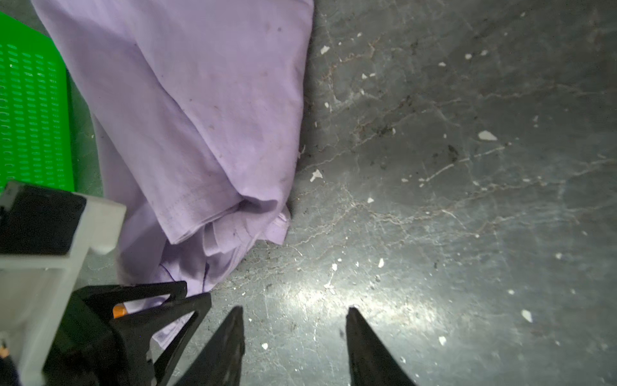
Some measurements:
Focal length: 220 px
If a grasp were aimed at the exact centre of this view, on which side of the gripper would the cloth at (187, 73) be, right or left? Return JSON.
Answer:
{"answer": "left"}
Which half of the frame is the worse place to drop a tool that must not touch the part of the cloth at (187, 73), left or right? Return JSON.
Answer:
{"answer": "left"}
